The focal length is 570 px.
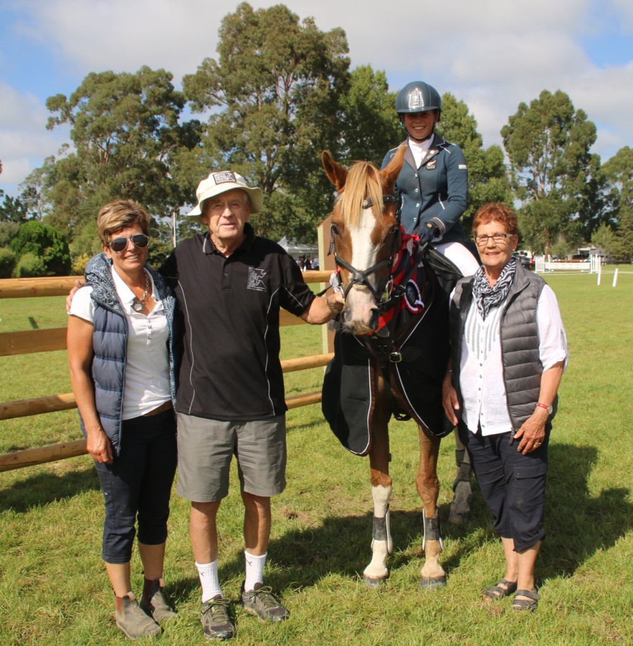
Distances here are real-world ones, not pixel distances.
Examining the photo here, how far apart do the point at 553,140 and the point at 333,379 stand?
67.3 meters

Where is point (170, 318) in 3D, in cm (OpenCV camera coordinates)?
(-76, -2, 296)

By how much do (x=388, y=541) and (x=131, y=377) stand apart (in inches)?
77.3

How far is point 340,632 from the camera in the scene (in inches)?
119

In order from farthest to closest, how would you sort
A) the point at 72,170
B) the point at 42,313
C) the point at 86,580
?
the point at 72,170 > the point at 42,313 > the point at 86,580

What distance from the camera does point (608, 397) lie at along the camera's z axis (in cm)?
741

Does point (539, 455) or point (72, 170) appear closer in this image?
point (539, 455)

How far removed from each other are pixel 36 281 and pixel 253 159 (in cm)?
3147

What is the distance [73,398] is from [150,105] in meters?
36.9

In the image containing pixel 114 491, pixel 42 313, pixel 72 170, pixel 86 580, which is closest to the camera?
pixel 114 491

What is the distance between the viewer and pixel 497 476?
10.8ft

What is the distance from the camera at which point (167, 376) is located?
9.95 ft

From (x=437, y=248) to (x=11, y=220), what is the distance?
7655 cm

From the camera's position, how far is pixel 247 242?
3070 mm

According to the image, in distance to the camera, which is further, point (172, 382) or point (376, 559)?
point (376, 559)

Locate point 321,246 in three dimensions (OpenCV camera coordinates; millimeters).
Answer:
(58, -822, 6133)

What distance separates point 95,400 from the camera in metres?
2.86

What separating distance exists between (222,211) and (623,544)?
3394mm

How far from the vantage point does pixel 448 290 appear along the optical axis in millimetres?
3752

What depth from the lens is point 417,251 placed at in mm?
3336

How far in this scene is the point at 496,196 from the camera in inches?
1928

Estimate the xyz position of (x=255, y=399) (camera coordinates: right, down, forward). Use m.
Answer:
(-0.32, 0.41, 3.01)

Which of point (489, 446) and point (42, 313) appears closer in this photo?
point (489, 446)
